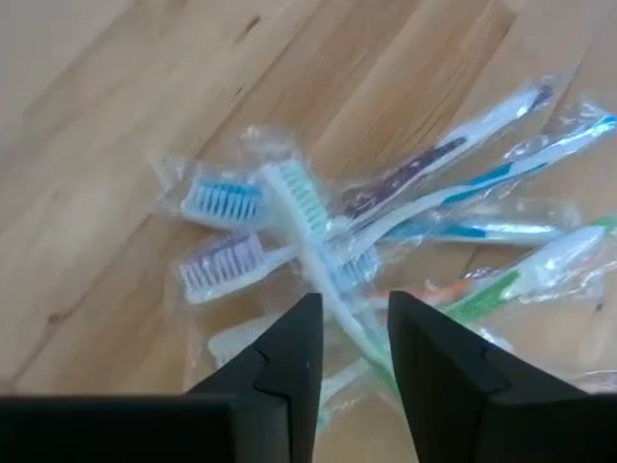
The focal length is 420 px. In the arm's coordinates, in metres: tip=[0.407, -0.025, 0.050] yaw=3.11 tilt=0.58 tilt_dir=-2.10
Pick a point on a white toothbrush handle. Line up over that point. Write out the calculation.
White toothbrush handle: at (332, 290)
Where the gripper would land: (303, 305)
Offset right in the picture ≈ 0.008 m
Offset up in the picture ≈ 0.005 m
Picture right, in the arm's axes = (cos(yaw), sin(yaw)) = (cos(3.11), sin(3.11)) = (-1.000, 0.032)
Picture up, in the arm's axes = (-sin(yaw), cos(yaw)) = (-0.032, -1.000)
Move = offset right × picture right + offset up × picture up = 0.008 × (-1.000, 0.032) + 0.005 × (-0.032, -1.000) = (-0.008, -0.005) m
Target = tip + move = (0.407, -0.025) + (-0.008, -0.005) = (0.399, -0.030) m
Length of the move = √((-0.008)² + (-0.005)²) = 0.009 m
Lined up already (within 0.02 m)? 0.009 < 0.02, so yes
